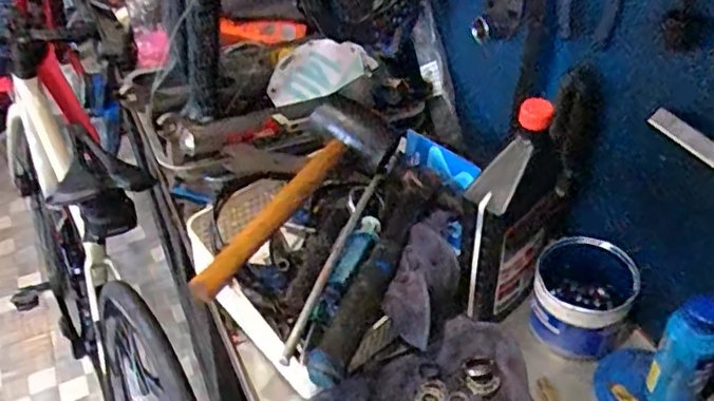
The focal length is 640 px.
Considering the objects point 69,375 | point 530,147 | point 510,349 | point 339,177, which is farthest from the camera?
point 69,375

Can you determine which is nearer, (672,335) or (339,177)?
(672,335)

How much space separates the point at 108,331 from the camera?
126.0 cm

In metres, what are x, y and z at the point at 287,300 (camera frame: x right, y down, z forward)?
(-0.074, 0.106, 0.683)

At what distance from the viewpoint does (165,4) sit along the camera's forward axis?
974 millimetres

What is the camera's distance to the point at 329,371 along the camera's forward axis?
57.0cm

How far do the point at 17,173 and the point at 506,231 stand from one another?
1.448 m

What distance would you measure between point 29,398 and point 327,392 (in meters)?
1.331

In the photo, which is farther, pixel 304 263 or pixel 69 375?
pixel 69 375

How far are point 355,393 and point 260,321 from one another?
12.5 centimetres

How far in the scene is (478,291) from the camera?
2.322 ft

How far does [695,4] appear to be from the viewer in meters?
0.517

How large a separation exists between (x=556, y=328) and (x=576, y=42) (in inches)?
11.79

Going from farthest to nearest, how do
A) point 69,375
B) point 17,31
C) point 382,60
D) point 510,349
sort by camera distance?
1. point 69,375
2. point 17,31
3. point 382,60
4. point 510,349

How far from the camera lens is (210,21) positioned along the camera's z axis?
2.659 feet

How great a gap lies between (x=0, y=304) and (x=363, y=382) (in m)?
1.566

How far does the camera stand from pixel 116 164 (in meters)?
1.068

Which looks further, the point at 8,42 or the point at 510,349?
the point at 8,42

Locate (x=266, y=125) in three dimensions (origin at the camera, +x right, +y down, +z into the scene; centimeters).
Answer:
(-11.8, -9.9, 83.7)

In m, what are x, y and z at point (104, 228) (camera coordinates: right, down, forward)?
(-0.420, 0.047, 1.066)

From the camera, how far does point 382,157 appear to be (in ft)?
2.622

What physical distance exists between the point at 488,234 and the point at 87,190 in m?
0.607

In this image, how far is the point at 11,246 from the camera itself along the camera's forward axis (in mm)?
1978
